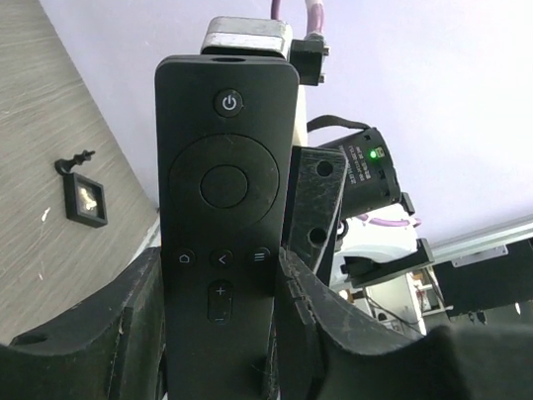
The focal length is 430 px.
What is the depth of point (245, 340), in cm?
14.7
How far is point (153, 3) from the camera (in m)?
0.74
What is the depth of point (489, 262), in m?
0.97
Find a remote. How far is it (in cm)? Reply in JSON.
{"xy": [224, 94], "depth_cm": 11.0}
